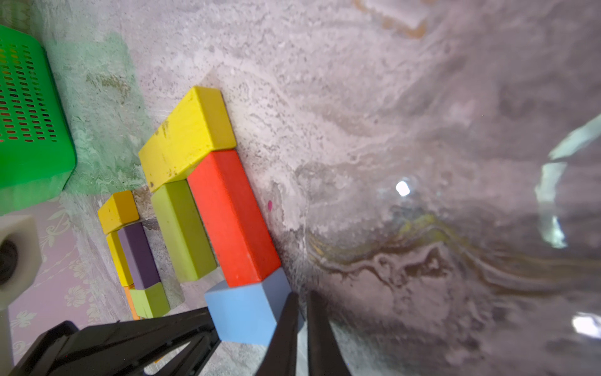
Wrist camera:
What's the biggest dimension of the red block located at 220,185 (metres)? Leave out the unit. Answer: 0.059
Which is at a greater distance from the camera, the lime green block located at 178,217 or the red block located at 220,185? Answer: lime green block
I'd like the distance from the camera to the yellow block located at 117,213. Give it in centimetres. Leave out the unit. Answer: 20.5
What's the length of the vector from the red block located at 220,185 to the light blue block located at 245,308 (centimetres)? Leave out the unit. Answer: 5.7
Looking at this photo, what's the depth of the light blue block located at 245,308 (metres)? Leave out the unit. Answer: 0.103
